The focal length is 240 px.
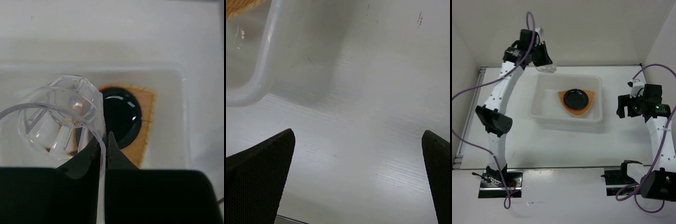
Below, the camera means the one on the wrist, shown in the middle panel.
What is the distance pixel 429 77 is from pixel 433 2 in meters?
0.100

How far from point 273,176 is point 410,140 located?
0.245 m

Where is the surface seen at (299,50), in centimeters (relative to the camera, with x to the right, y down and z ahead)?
(-5.4, -8.6, 33.9)

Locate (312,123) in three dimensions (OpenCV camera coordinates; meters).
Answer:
(-0.036, 0.017, 0.353)

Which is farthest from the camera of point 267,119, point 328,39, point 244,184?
point 267,119

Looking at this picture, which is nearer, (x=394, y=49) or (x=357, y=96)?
(x=394, y=49)

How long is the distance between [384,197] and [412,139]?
3.90 inches

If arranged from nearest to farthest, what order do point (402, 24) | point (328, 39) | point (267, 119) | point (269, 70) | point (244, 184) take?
point (244, 184) → point (269, 70) → point (402, 24) → point (328, 39) → point (267, 119)

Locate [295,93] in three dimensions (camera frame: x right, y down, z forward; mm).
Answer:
(-60, -28, 350)

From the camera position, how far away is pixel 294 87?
0.349 meters

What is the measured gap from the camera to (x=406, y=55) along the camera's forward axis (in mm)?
311

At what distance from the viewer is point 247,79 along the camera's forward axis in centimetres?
23.4

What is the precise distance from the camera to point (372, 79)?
1.068ft

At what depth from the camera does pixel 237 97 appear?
227mm

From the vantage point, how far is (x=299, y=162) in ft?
1.206

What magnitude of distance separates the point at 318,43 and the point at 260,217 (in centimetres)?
26.4

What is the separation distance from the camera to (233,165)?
9.5 centimetres

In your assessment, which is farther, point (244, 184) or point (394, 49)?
point (394, 49)

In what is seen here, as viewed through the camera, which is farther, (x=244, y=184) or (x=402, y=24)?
(x=402, y=24)

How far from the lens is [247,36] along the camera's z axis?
349mm

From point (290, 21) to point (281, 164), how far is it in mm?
135

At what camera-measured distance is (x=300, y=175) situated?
371 millimetres

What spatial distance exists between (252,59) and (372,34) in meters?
0.176
